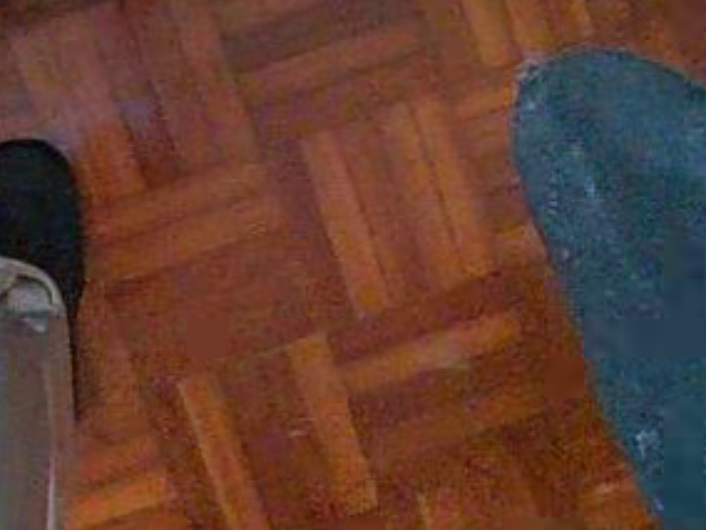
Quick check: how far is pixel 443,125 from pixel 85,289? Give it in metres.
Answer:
Approximately 0.256 m.
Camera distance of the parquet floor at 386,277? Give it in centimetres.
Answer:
Looks like 67.7 cm.
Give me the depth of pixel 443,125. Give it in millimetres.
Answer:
Depth: 665 mm.
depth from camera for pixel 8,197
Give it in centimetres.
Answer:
Around 59.9 cm.
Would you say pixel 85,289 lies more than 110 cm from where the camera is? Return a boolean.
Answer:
false
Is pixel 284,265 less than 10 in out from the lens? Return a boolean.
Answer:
false
